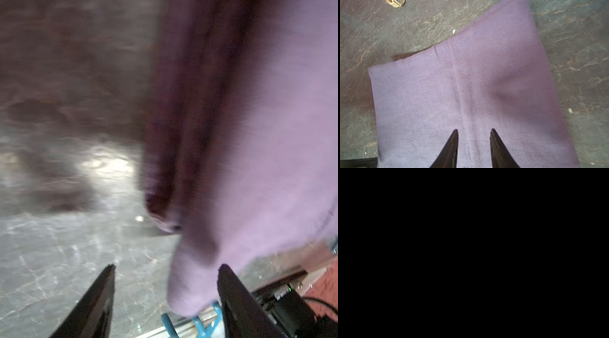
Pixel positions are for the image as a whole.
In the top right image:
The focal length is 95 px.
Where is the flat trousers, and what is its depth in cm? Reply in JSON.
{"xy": [471, 87], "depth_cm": 14.8}
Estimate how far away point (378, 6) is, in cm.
29.5
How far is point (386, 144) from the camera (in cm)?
17.5
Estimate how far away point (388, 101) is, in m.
0.183
